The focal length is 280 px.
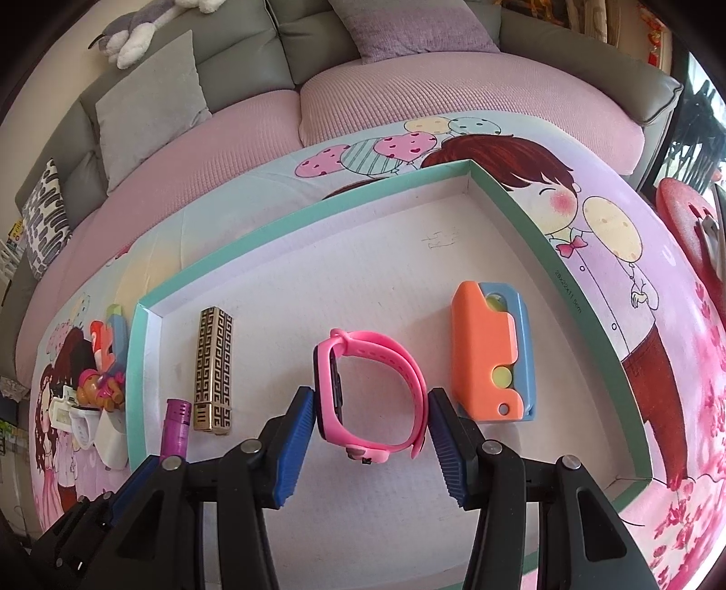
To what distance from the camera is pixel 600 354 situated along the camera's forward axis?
0.106m

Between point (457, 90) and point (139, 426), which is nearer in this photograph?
point (139, 426)

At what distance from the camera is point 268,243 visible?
0.184 metres

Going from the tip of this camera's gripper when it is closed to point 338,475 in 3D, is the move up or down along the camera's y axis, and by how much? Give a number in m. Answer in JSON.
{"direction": "down", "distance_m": 0.043}

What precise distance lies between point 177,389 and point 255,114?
0.572 meters

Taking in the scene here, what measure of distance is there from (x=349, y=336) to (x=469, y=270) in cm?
8.7

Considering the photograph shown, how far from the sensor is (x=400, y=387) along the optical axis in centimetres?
14.1

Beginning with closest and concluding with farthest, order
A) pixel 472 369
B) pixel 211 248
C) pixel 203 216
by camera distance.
1. pixel 472 369
2. pixel 211 248
3. pixel 203 216

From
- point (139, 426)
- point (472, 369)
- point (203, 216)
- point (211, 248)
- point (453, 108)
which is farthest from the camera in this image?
point (453, 108)

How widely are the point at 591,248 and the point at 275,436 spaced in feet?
0.712

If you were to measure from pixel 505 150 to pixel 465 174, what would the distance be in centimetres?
8.5

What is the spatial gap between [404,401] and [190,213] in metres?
0.320

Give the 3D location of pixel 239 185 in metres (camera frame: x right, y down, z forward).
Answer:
(-0.147, -0.154, 0.269)

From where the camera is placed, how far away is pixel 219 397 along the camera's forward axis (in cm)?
14.5

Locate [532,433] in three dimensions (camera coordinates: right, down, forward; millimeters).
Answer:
(84, 58, 117)

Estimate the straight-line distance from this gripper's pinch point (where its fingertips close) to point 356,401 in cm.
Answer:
1.6

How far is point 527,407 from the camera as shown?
4.16 inches

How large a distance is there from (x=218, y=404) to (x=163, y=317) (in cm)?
12.4

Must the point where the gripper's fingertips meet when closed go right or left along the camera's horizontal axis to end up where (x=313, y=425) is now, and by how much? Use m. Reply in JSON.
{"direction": "left", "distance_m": 0.025}

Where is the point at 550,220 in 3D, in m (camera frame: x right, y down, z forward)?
(0.133, -0.073, 0.162)

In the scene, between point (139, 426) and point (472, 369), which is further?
point (139, 426)

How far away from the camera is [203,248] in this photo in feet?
0.753

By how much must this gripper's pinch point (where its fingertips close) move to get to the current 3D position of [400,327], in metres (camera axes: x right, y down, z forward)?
(0.017, -0.033, 0.027)

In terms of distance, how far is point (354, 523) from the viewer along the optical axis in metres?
0.115

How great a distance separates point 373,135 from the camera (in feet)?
0.853

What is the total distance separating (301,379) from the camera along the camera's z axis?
15.4cm
